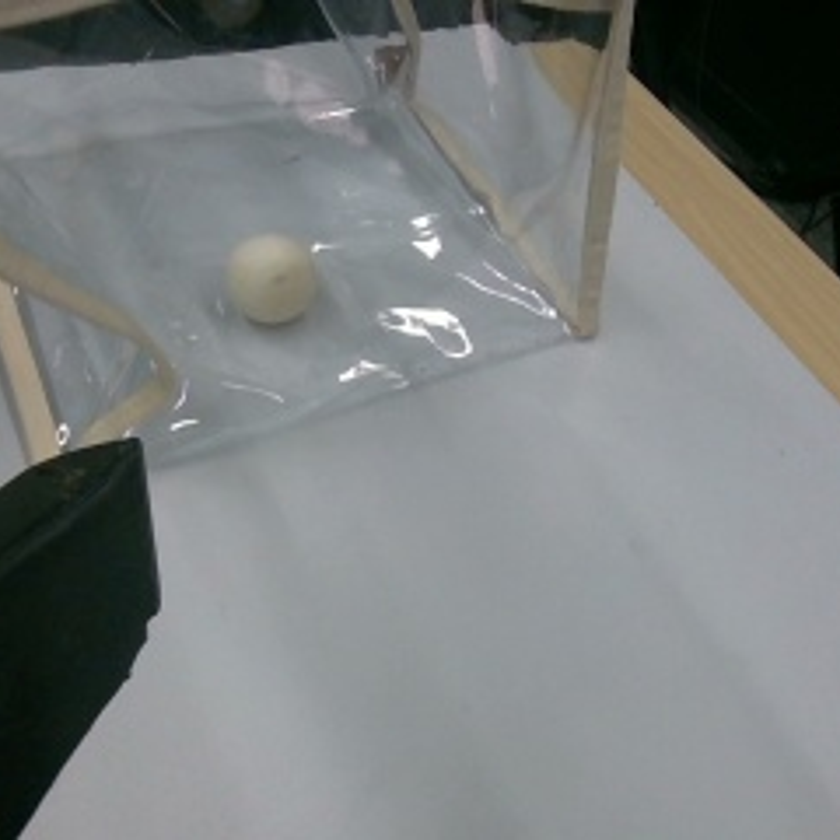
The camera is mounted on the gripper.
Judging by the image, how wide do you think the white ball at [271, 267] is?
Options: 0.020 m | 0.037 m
0.037 m
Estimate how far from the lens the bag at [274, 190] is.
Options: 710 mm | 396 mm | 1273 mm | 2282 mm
396 mm
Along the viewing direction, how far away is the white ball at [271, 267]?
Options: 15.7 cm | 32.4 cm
32.4 cm
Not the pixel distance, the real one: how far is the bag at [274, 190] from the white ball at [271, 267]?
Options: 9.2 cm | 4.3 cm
9.2 cm
